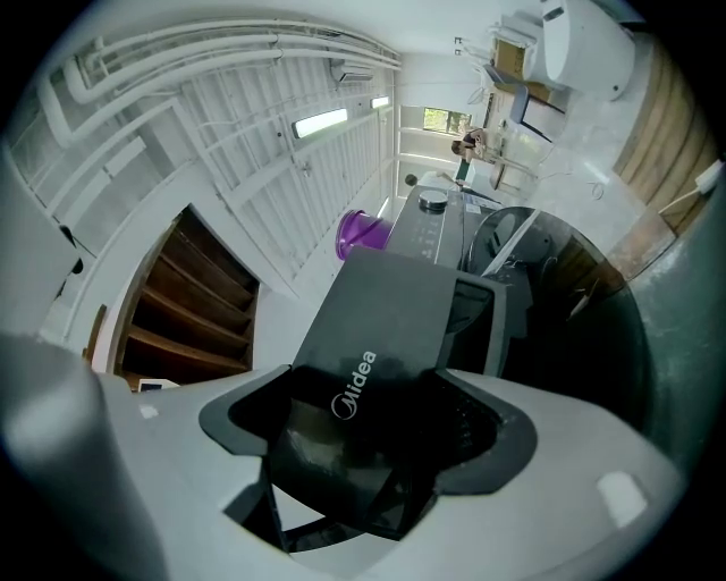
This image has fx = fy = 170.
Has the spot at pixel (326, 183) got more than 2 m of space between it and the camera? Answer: Yes
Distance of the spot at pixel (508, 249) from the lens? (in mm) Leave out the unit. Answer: 204
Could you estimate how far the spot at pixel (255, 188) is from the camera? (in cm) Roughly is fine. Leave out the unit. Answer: 140
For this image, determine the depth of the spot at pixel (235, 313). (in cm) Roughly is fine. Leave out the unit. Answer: 146
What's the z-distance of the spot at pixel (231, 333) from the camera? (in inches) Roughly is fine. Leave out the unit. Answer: 53
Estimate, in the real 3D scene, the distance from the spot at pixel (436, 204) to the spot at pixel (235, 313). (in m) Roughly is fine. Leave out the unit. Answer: 1.85
